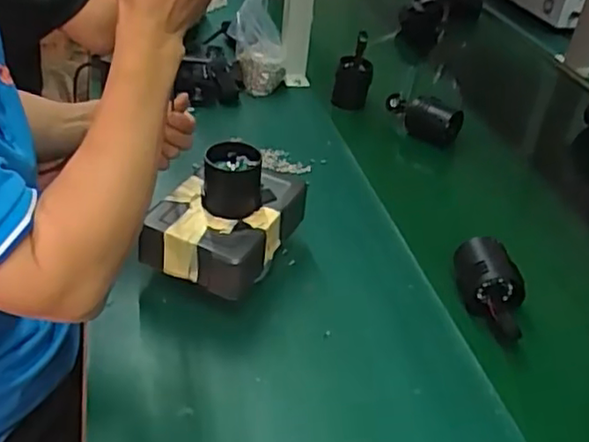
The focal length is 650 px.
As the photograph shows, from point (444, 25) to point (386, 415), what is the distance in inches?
49.66

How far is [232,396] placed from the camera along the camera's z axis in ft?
1.78

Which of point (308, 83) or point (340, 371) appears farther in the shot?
point (308, 83)

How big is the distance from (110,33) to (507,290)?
71.1 centimetres

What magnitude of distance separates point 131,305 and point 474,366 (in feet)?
1.06

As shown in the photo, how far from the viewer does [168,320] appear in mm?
610

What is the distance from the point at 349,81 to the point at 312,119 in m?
0.09

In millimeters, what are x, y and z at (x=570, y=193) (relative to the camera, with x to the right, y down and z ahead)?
(524, -53, 1248)

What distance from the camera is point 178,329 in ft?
1.98

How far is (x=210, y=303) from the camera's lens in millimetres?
629

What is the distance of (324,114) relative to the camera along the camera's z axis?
1.06 m

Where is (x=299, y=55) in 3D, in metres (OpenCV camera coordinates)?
(0.009, -0.272, 1.068)

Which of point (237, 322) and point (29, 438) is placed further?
point (29, 438)

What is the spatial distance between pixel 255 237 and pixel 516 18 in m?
1.28

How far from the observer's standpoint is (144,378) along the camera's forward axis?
21.73 inches

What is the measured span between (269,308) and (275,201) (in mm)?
107

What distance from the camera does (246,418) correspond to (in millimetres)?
525

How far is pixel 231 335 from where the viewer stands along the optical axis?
1.977ft

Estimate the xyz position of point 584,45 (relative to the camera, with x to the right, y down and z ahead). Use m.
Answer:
(0.570, -0.346, 1.296)

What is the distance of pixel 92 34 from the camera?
41.45 inches

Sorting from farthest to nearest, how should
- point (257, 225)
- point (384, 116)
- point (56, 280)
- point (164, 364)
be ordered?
point (384, 116) > point (257, 225) > point (164, 364) > point (56, 280)

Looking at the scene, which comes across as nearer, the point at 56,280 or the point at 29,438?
the point at 56,280

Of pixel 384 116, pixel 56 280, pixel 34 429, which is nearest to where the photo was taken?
pixel 56 280
